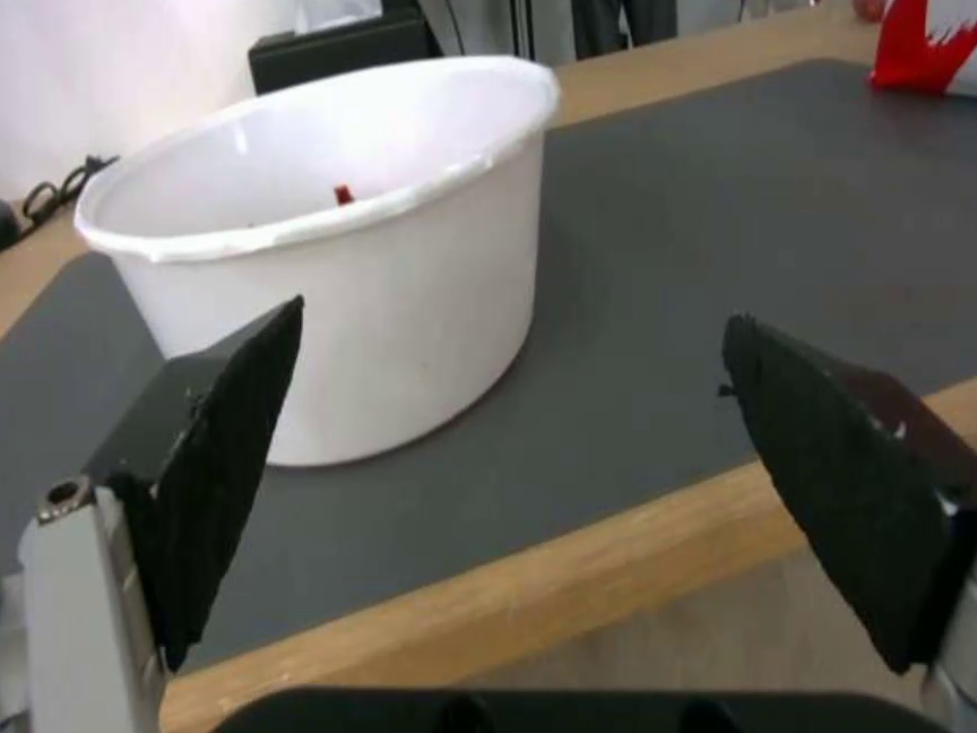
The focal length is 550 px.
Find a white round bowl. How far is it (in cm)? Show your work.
Position in the image: (430, 317)
Edge pixels: (161, 350), (541, 169)
Apparent span = sqrt((541 - 161)^2 + (350 - 169)^2) = 421 px
Real span: about 16.8 cm
Distance = focal length * real span / apparent span = 550 * 16.8 / 421 = 21.9 cm
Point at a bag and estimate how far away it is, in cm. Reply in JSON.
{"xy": [945, 32], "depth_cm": 42.7}
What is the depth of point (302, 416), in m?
0.22
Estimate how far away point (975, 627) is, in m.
0.07
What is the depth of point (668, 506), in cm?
19.4
